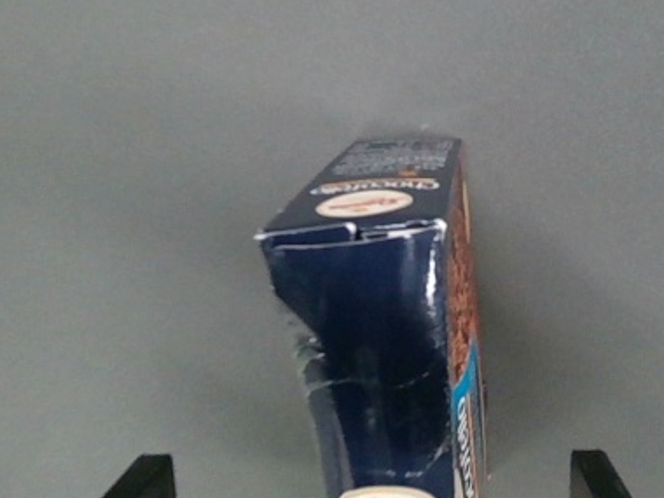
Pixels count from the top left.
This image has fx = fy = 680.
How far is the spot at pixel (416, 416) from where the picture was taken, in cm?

Depth: 12.2 cm.

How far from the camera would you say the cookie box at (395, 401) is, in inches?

Maybe 4.8 in.

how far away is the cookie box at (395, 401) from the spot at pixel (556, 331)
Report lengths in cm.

Approximately 16.3 cm.

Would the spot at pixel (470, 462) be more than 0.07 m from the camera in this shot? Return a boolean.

true

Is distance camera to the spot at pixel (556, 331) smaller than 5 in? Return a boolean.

false

